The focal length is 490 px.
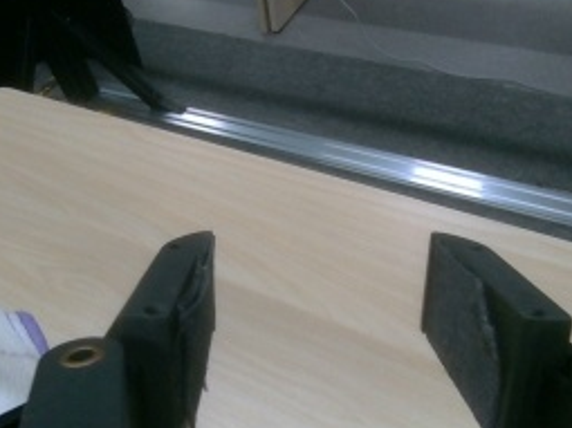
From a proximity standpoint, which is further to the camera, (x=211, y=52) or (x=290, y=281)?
(x=211, y=52)

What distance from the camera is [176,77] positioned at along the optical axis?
1.590 m

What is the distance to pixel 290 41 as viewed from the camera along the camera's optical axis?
1.635 metres

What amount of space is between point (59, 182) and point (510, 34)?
60.53 inches

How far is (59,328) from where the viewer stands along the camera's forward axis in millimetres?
333

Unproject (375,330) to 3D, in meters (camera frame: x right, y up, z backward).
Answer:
(0.057, -0.075, -0.309)

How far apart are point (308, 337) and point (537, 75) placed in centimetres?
139.5

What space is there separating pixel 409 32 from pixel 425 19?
9.5cm

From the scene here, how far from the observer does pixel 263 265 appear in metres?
0.350

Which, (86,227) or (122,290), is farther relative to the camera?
(86,227)

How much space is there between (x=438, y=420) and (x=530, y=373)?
0.228 m

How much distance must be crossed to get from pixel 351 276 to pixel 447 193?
0.900 metres

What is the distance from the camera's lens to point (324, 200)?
383 millimetres

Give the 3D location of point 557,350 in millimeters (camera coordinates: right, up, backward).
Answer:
(38, -19, -69)

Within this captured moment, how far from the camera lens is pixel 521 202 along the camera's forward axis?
1.121 m

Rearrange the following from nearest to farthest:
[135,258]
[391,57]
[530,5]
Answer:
[135,258]
[391,57]
[530,5]

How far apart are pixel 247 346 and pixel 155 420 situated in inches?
9.69

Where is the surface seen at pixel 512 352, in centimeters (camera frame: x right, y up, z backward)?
(3.3, -2.0, -7.0)

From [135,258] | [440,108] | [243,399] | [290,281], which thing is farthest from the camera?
[440,108]

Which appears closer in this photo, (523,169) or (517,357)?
(517,357)

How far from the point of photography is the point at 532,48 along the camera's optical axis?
150.0 centimetres

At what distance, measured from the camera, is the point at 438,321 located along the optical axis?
95 mm

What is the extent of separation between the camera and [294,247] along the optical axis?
35.7 cm
